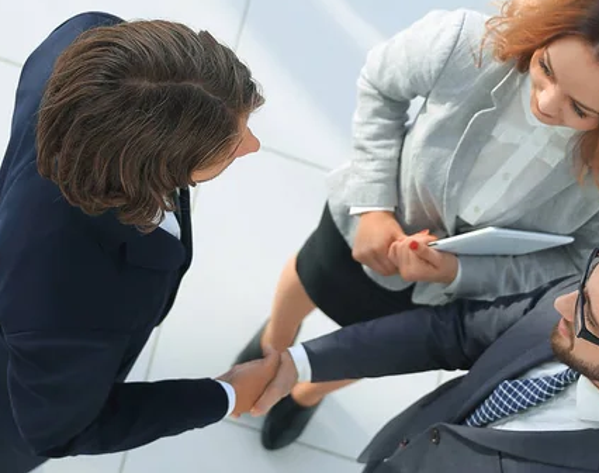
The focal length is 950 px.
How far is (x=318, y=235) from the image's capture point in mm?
2232

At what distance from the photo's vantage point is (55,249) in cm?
146

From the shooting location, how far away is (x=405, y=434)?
194cm

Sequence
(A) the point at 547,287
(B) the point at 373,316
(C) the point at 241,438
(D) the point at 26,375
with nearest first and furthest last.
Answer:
(D) the point at 26,375 < (A) the point at 547,287 < (B) the point at 373,316 < (C) the point at 241,438

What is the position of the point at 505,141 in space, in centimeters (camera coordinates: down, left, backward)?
(-18, -38, -175)

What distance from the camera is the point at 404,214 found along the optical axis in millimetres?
2006

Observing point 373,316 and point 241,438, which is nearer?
point 373,316

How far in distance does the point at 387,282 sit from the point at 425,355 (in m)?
0.22

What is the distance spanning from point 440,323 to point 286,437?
86cm

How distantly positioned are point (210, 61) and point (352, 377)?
0.90m

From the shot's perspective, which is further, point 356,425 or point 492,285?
point 356,425

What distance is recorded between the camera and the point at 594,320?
5.03 ft

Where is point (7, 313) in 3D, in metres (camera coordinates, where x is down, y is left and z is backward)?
(0.12, 0.45, -1.49)

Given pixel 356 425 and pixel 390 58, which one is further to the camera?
pixel 356 425

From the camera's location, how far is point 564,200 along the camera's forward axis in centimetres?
182

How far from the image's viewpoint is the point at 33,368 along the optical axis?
4.95 feet

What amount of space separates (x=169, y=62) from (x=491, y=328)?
858 mm

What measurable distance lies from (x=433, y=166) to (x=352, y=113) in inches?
47.6

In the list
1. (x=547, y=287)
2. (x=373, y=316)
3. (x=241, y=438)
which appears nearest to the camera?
(x=547, y=287)

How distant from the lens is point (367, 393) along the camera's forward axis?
9.06 ft

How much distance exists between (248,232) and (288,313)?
18.7 inches

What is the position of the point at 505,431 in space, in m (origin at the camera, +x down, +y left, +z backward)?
(0.33, -0.35, -1.61)

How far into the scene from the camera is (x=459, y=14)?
1.76m
